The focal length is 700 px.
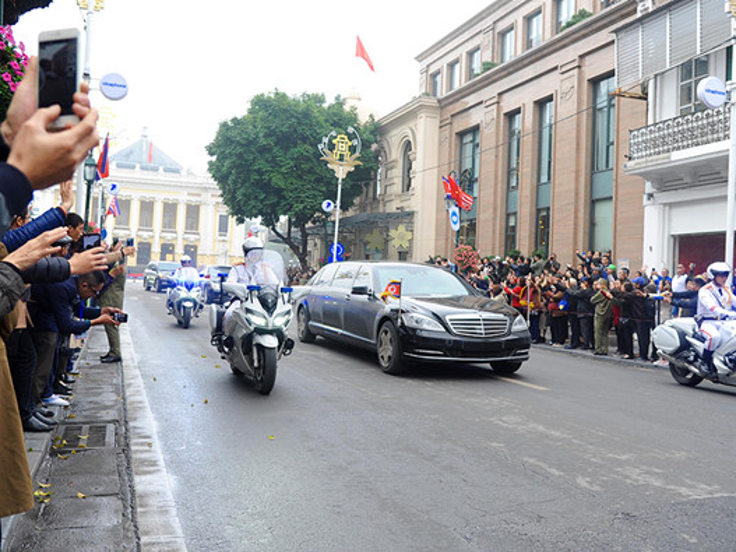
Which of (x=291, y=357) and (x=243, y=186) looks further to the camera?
(x=243, y=186)

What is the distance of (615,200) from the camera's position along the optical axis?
2299cm

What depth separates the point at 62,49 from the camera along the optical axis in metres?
1.53

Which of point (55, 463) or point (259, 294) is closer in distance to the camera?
point (55, 463)

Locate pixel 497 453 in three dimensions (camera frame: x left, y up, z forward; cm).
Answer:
(-106, -145, 572)

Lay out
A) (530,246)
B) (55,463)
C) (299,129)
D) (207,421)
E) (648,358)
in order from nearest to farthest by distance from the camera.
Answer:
(55,463), (207,421), (648,358), (530,246), (299,129)

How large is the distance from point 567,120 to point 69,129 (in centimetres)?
2632

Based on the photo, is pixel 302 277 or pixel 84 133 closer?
pixel 84 133

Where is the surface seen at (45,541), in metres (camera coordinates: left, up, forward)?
(1.66, -1.36, 3.60)

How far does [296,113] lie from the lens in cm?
4124

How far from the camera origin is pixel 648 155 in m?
19.9

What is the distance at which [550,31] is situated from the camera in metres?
29.1

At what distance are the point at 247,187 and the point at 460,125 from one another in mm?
13458

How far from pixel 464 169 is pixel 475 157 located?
0.86m

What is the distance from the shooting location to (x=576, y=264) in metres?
25.1

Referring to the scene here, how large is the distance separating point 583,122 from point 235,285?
65.3 feet

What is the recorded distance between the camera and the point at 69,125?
4.97 ft

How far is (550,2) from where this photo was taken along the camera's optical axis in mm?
29147

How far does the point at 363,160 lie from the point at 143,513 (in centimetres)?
3907

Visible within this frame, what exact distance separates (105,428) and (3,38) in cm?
334

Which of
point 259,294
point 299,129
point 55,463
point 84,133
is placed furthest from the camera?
point 299,129

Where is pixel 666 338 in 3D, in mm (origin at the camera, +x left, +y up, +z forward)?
(-4392, -923, 10310)

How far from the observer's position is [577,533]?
3.92 m
